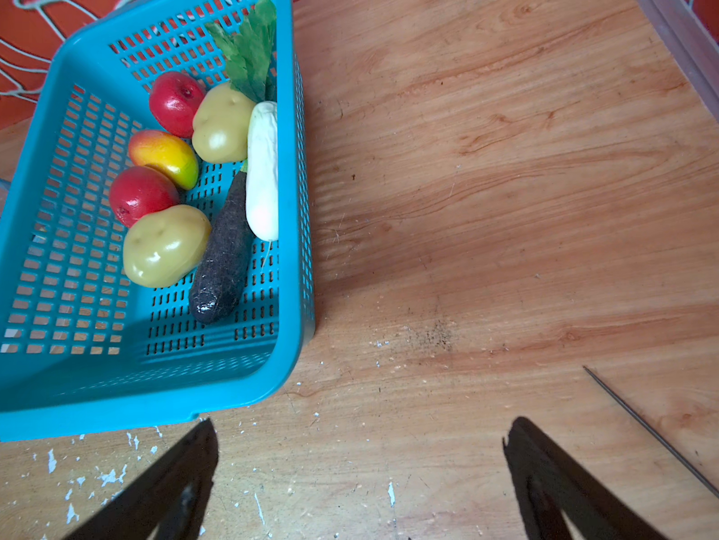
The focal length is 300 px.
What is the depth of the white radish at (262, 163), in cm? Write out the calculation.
Actual size ≈ 12.3 cm
Edge pixels: (262, 102), (262, 240)
Size in the image = 240 − 102 = 138 px
Depth = focal length × actual size / size in the image = 300 × 12.3 / 138 = 26.7 cm
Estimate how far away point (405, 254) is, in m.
0.264
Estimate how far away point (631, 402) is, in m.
0.194
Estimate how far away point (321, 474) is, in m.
0.229
